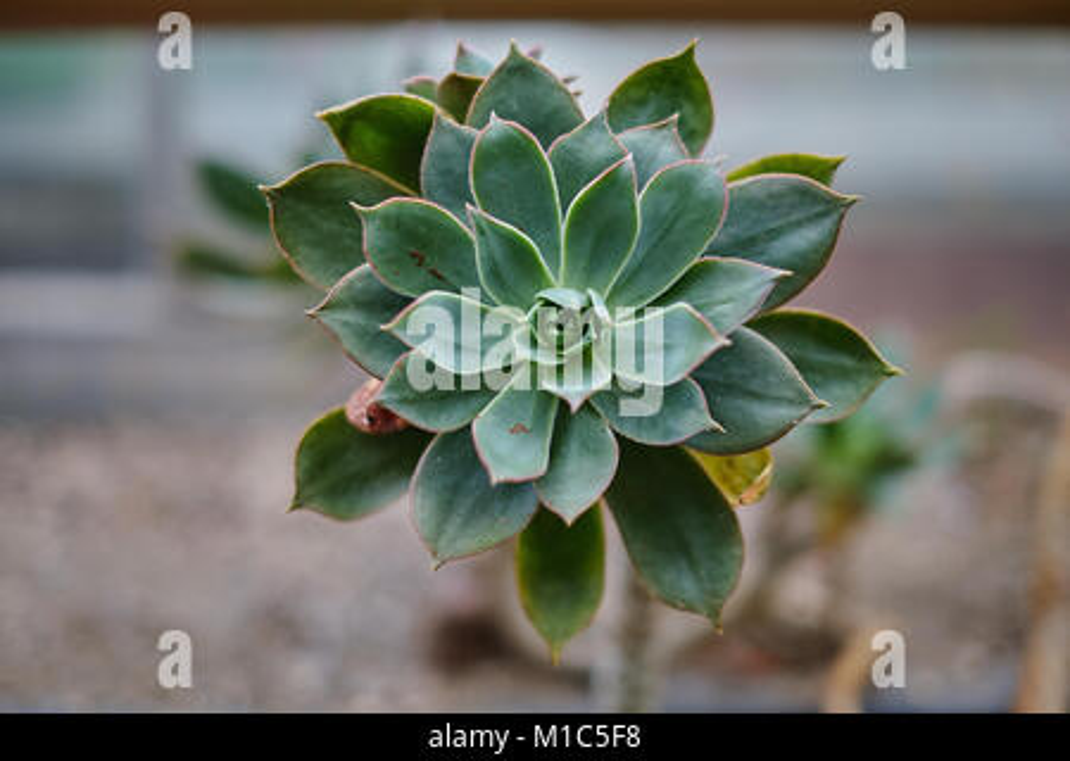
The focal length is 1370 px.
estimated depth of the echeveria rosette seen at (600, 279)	34.2 cm
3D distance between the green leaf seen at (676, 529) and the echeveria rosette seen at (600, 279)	6.5 cm
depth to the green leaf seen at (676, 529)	34.1 cm
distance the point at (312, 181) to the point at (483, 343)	5.9 cm
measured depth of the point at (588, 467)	31.9 cm
